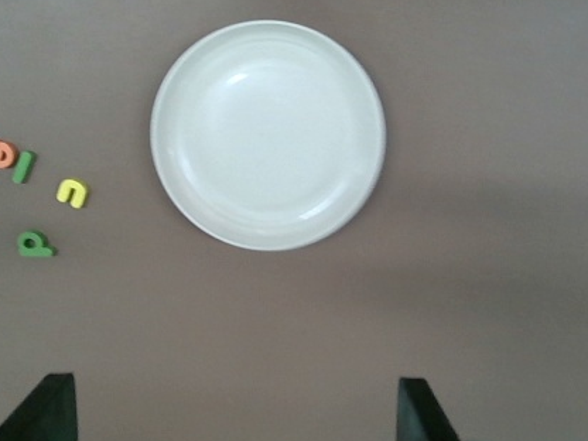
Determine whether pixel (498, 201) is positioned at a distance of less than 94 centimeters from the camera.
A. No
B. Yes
B. Yes

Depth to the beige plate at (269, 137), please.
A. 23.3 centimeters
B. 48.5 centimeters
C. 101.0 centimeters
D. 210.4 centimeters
B. 48.5 centimeters

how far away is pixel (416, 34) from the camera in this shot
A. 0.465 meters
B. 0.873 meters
A. 0.465 meters

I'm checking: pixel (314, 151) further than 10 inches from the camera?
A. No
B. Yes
B. Yes

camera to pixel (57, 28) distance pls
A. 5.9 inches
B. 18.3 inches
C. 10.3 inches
B. 18.3 inches

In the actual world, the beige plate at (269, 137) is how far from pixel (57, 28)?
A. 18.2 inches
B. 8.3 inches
B. 8.3 inches

